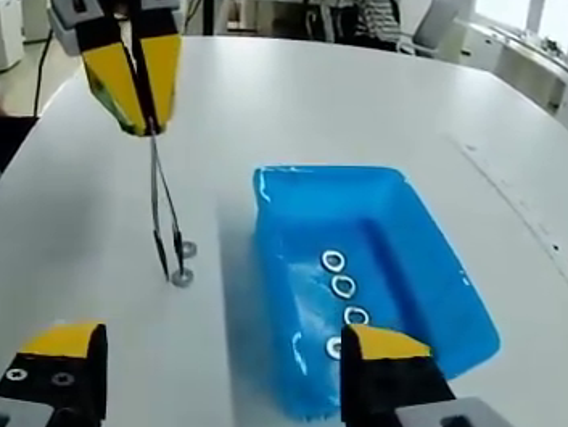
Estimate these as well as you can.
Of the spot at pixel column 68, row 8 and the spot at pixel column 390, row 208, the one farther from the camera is the spot at pixel column 390, row 208.
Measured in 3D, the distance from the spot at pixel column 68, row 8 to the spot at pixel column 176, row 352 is 20.3 centimetres.
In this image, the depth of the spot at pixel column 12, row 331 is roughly 15.8 centimetres.
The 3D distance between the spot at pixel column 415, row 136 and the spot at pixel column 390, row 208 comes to 22.3 centimetres.
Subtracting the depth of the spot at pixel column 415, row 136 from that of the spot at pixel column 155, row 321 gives -25.1 centimetres.
